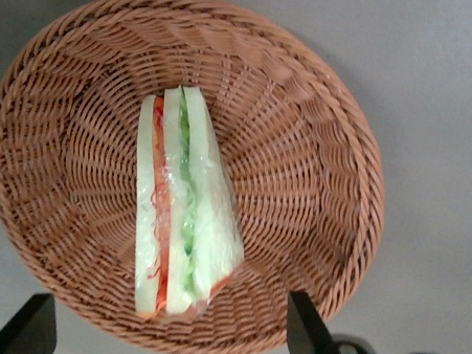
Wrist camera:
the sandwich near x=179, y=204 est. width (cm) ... 6
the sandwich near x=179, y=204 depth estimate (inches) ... 10
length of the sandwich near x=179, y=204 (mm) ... 152
